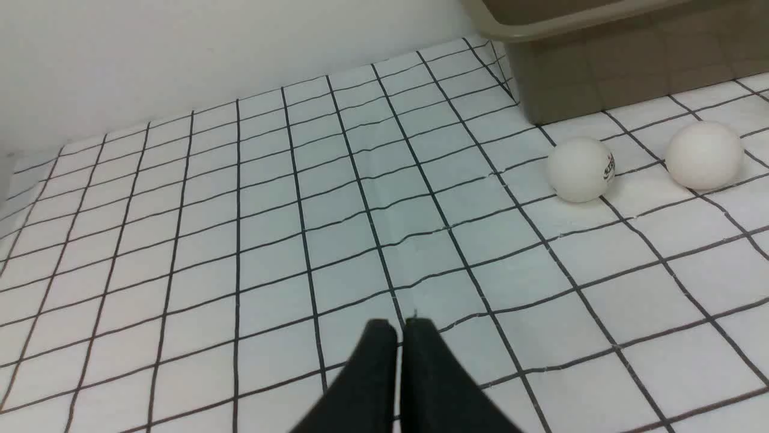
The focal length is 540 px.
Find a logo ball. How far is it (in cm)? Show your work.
Location: (580, 169)
Opposite edges: (575, 138), (587, 201)
Apparent span = √((587 - 575)² + (201 - 138)²) = 64 px
Actual span ≈ 3.9 cm
Distance = focal length × actual span / apparent span = 540 × 3.9 / 64 = 32.9 cm
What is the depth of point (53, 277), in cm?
38.0
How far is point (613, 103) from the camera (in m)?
0.41
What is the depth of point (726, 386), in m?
0.24
